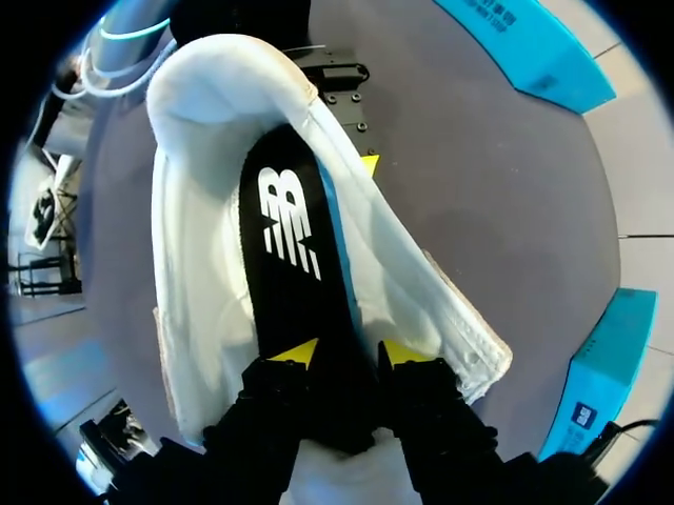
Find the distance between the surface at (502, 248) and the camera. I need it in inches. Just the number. 6.5
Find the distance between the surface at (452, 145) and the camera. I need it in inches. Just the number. 6.3
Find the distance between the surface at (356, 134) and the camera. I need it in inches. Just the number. 4.1
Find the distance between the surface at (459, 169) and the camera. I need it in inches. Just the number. 6.3
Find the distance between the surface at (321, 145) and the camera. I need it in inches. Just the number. 2.6
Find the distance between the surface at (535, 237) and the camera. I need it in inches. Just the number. 6.7
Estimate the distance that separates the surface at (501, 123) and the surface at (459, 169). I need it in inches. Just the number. 4.0
